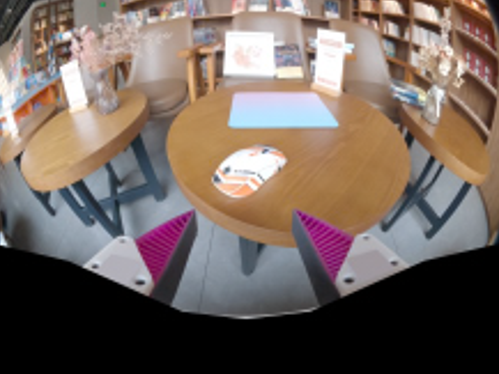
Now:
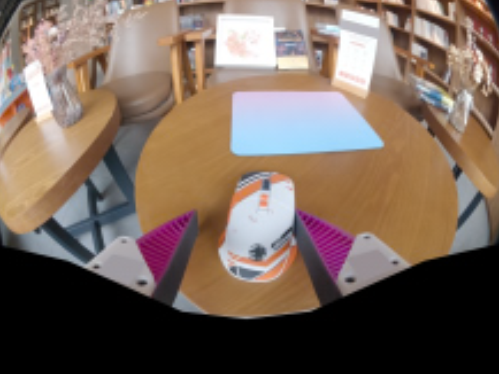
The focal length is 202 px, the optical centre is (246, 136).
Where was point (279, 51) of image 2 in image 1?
[277, 63]
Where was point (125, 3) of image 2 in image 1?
[142, 14]
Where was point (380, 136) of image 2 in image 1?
[337, 120]
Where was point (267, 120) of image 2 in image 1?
[255, 110]
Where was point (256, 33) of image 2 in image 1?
[258, 47]
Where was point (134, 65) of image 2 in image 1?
[154, 72]
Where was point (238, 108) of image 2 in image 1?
[236, 103]
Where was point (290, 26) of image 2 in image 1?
[288, 40]
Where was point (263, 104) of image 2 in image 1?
[254, 100]
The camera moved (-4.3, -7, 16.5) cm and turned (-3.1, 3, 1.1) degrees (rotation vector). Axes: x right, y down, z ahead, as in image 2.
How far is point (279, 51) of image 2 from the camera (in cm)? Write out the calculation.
Same point in image 1: (277, 63)
Lens distortion: too large to triangulate
Depth: about 90.2 cm
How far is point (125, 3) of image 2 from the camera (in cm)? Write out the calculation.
Same point in image 1: (142, 14)
Lens distortion: too large to triangulate
Depth: about 141.6 cm
